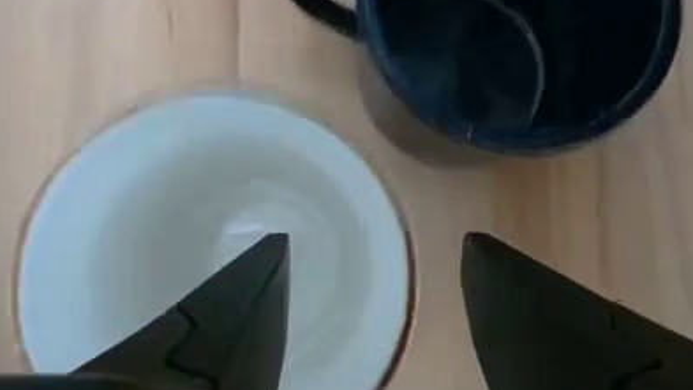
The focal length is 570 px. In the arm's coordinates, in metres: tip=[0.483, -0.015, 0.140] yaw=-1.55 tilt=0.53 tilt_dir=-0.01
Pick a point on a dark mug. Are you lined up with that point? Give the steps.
Dark mug: pixel (514, 20)
Where the gripper would land: (372, 254)
Gap right in the image ≈ 0.075 m
Gap up in the image ≈ 0.106 m
Image right, in the arm's axes = (cos(yaw), sin(yaw)) = (cos(-1.55), sin(-1.55)) = (0.021, -1.000)
Image up, in the arm's axes = (-sin(yaw), cos(yaw)) = (1.000, 0.021)
Move = gap right × image right + gap up × image up = 0.075 × (0.021, -1.000) + 0.106 × (1.000, 0.021) = (0.108, -0.073) m
Goal = tip + move = (0.483, -0.015) + (0.108, -0.073) = (0.591, -0.088) m
Length of the move = √(0.108² + (-0.073)²) = 0.130 m
Lined up (within 0.02 m)? 0.130 ≥ 0.02, so no
